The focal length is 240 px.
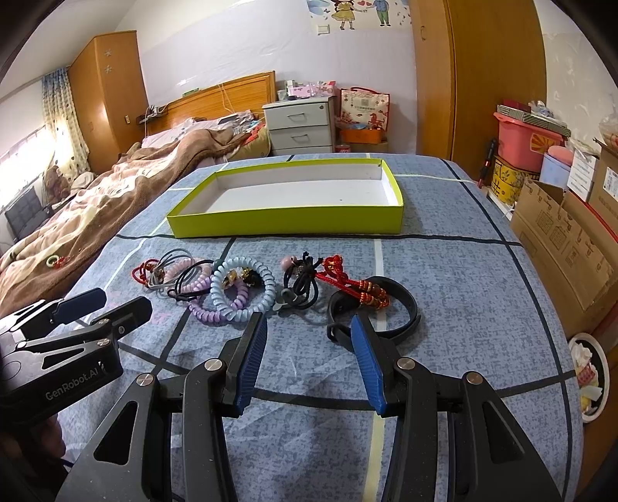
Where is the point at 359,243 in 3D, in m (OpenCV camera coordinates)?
(0.051, -0.016, 0.228)

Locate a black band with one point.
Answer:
[406, 305]

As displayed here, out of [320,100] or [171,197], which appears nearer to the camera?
[171,197]

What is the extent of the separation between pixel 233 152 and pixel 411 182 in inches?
40.19

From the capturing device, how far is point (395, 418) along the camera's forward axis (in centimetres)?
10.6

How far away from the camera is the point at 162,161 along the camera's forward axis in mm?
1058

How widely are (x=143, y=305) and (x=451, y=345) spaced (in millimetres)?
215

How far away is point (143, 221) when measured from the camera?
0.341 m

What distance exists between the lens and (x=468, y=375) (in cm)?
6.4

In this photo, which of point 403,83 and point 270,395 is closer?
point 270,395

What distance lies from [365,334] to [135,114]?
8.877 ft

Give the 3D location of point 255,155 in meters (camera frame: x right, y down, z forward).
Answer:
(-0.298, -0.595, 1.245)

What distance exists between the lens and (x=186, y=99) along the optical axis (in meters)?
1.555

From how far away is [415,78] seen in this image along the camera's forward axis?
1.225 m

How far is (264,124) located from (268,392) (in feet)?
5.388

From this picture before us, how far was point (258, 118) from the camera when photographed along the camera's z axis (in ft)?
5.002

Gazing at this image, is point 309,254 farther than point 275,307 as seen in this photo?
Yes

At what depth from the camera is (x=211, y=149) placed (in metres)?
0.912
